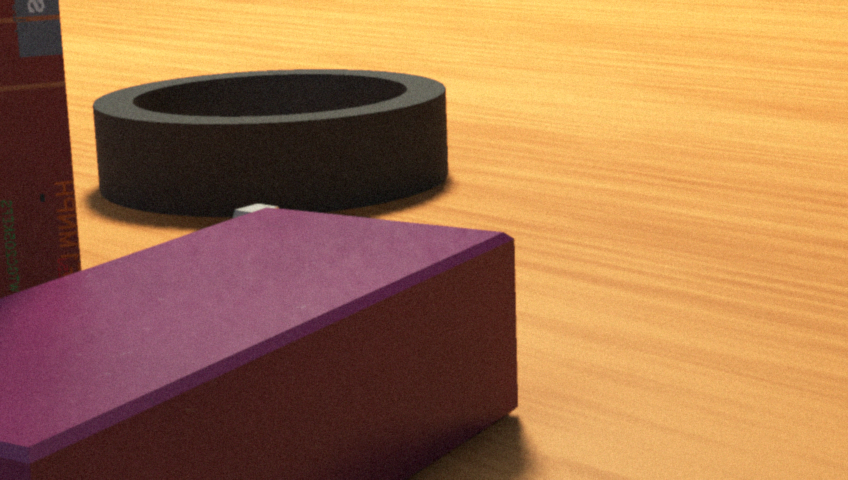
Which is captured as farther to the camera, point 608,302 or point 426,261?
point 608,302

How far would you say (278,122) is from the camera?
1.389ft

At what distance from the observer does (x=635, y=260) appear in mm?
374

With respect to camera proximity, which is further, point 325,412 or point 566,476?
point 566,476

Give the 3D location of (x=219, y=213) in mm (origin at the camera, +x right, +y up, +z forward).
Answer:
(-52, 7, 430)

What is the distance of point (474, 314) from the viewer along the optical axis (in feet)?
0.863

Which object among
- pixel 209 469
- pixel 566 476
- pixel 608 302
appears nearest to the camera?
pixel 209 469

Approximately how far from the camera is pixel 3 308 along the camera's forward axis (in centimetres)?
23.7

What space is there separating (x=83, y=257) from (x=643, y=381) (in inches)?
6.13

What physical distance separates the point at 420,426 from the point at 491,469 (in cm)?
1.3

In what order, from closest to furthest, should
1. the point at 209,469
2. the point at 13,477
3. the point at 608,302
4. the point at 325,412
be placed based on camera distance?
the point at 13,477 → the point at 209,469 → the point at 325,412 → the point at 608,302

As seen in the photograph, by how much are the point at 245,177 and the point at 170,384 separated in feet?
0.746

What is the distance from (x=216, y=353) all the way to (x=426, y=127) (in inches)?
9.53

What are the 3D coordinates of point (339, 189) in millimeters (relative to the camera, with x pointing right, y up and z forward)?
(-22, 13, 432)

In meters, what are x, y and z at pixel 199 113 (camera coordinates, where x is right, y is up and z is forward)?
(-0.066, 0.037, 0.501)

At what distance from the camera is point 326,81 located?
0.505 m

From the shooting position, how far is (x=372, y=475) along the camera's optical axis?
241 millimetres

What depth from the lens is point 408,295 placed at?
0.245 m

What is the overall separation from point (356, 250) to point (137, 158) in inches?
7.36

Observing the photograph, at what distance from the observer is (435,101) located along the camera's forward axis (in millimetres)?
454

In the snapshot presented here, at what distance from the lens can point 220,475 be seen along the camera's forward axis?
0.210 m

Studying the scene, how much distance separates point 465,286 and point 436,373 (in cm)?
1.5
